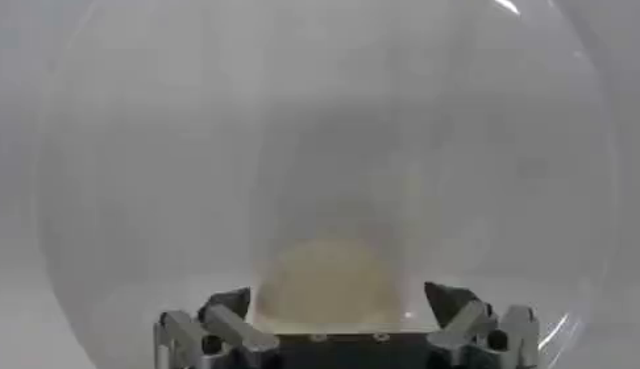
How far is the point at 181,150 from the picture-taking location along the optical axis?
242mm

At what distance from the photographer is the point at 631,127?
249 mm

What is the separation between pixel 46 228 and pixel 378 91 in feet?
0.638

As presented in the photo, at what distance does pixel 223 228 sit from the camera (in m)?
0.242

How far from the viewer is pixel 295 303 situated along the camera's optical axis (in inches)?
9.41

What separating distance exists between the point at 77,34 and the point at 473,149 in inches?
8.82

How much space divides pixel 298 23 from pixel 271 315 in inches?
6.52

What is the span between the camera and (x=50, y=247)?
0.224m

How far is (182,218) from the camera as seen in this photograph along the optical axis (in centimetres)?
24.1

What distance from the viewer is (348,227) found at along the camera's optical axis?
0.243 metres

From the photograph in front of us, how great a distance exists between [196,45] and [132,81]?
0.041 meters

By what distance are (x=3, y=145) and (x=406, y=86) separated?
0.238 metres

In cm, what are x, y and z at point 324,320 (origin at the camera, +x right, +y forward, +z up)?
(0.3, 23.8, -7.6)

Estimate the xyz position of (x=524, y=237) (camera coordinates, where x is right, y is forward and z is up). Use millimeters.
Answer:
(115, 241, -30)

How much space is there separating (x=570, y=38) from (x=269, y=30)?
0.541ft

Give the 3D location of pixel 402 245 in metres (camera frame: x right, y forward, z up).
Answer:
(0.046, 0.242, -0.035)

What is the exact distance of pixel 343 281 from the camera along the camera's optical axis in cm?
24.0

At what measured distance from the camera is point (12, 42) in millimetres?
254
